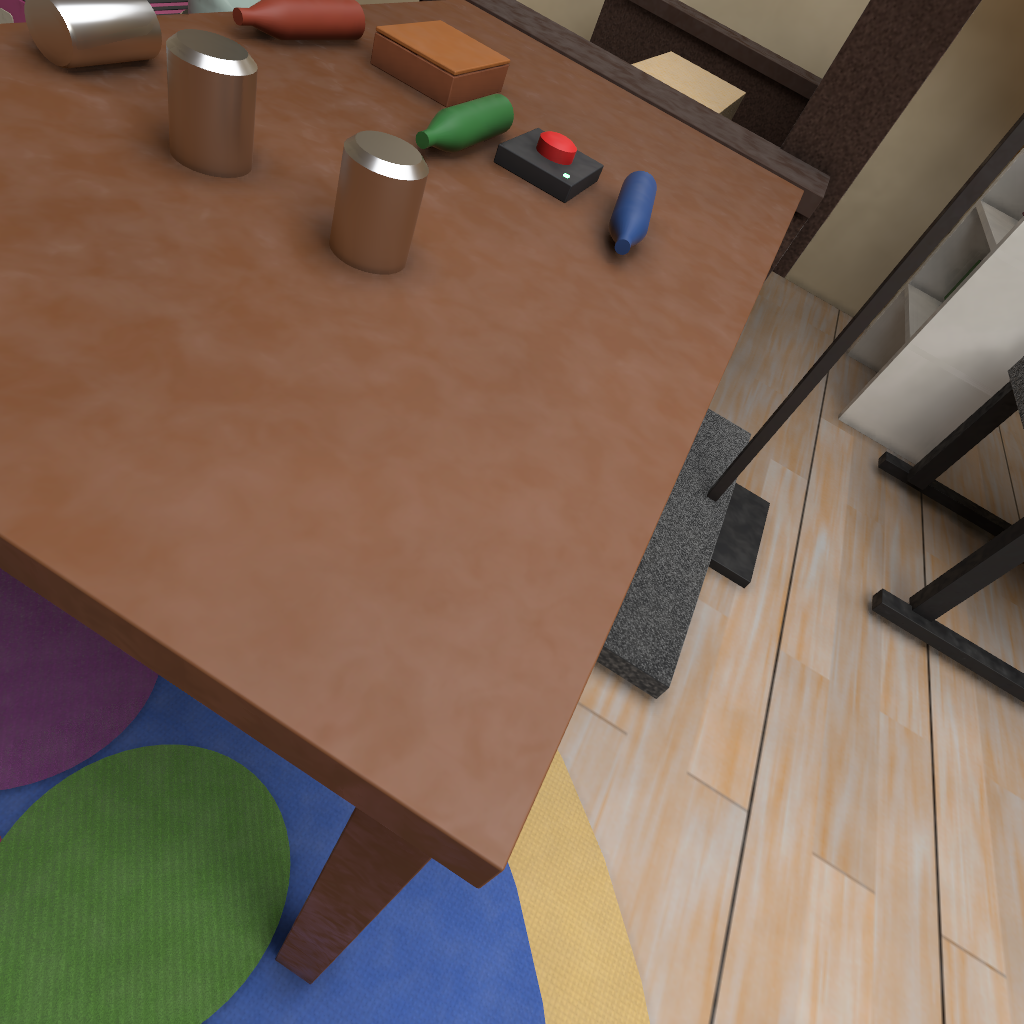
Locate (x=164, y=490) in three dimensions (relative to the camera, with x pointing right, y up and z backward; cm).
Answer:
(-20.1, 1.2, -38.1)

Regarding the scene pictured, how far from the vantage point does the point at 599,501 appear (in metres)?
0.504

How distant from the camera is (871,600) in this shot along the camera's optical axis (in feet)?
6.091

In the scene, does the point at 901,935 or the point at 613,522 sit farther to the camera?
the point at 901,935

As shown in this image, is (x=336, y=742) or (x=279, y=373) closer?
(x=336, y=742)

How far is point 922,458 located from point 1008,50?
1.642m

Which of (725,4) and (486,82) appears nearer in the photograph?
(486,82)

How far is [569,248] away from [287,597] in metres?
0.572

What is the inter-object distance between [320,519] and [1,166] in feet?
1.345

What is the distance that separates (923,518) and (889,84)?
4.492 feet

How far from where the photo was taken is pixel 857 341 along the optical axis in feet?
9.448

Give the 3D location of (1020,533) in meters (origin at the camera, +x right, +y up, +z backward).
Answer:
(1.200, -0.051, -1.558)

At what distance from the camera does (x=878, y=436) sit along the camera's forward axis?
2.466m

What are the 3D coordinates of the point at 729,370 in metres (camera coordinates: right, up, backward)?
(0.807, 0.525, -2.450)

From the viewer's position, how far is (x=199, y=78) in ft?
1.808

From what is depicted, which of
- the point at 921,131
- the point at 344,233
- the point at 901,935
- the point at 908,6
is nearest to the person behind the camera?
the point at 344,233

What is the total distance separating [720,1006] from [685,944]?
0.094m

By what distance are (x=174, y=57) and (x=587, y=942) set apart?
1231 millimetres

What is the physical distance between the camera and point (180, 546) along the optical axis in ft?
1.188

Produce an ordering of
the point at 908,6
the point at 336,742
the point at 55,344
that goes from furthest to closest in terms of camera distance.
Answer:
the point at 908,6
the point at 55,344
the point at 336,742

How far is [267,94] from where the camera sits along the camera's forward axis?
2.495 feet

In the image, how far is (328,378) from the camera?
48.9 centimetres

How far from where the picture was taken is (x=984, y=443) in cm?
281.0
